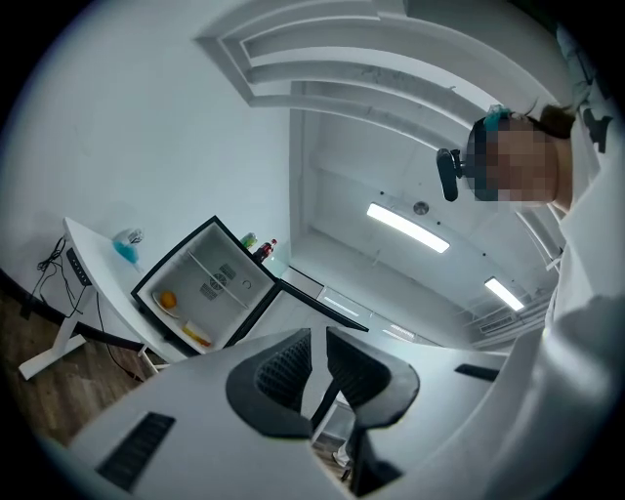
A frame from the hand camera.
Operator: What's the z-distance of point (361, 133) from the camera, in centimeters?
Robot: 157.4 centimeters
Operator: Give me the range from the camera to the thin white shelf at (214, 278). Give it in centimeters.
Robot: 65.1 centimeters
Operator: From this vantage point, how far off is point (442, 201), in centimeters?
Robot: 158.6 centimeters
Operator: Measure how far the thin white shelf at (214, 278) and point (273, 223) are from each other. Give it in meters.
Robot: 1.443 meters
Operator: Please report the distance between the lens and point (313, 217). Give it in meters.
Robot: 3.114 meters
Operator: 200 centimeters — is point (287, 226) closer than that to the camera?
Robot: nope
